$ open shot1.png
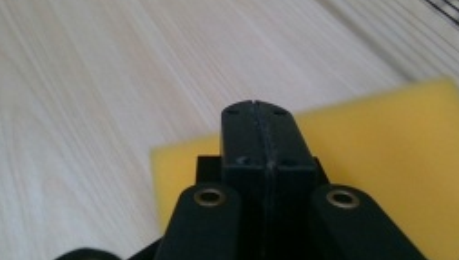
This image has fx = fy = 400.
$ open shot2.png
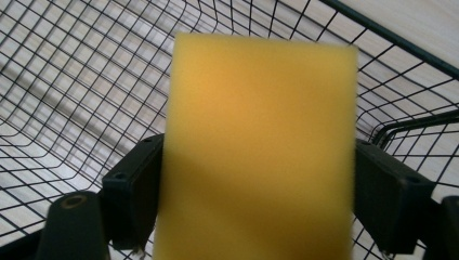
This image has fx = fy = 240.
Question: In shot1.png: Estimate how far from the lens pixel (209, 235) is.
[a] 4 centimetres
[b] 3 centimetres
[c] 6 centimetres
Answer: [c]

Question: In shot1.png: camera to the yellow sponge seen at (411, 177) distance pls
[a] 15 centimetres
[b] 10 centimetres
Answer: [a]

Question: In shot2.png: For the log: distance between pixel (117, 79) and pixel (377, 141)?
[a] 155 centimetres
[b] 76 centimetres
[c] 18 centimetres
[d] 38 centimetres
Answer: [c]

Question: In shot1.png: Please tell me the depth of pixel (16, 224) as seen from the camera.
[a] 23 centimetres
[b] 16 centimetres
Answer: [b]

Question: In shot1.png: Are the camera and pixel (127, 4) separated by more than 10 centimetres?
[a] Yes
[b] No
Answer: [a]

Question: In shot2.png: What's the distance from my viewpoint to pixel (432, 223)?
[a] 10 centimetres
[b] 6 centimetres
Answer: [b]

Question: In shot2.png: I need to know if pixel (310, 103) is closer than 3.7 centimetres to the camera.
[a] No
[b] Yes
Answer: [a]

